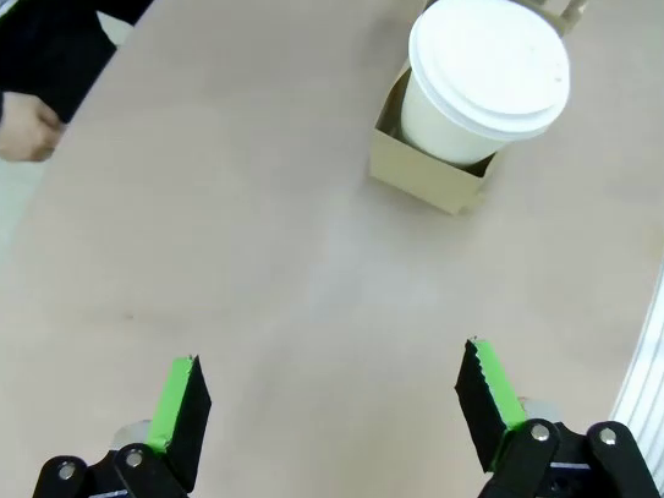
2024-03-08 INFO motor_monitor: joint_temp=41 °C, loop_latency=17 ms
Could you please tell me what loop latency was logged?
The logged loop latency was 17 ms.
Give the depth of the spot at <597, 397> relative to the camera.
336 mm
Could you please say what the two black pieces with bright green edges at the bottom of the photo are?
Gripper fingers
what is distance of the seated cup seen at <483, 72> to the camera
215 mm
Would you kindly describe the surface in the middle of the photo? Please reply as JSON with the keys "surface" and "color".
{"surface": "smooth flat surface", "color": "beige"}
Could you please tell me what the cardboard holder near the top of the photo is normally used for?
Carrying drinks
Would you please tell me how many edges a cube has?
A cube has 12 edges.
